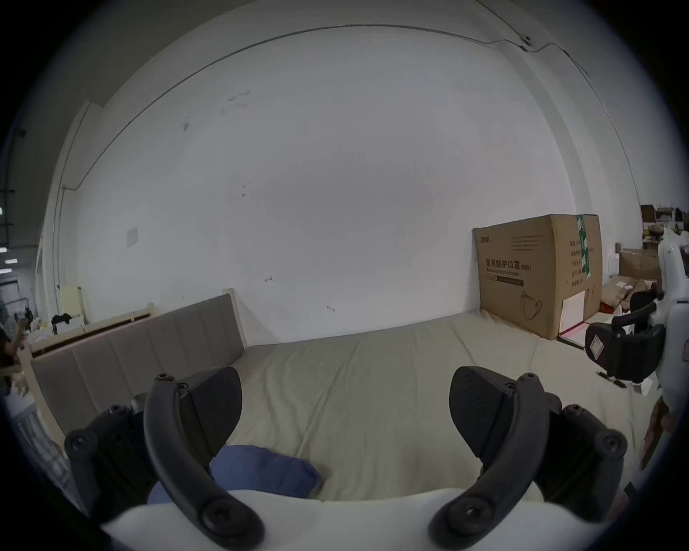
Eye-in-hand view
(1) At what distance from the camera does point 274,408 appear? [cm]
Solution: 59.1cm
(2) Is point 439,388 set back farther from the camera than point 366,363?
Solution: no
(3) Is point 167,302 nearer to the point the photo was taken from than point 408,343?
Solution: no
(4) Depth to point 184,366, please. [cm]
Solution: 58.4cm
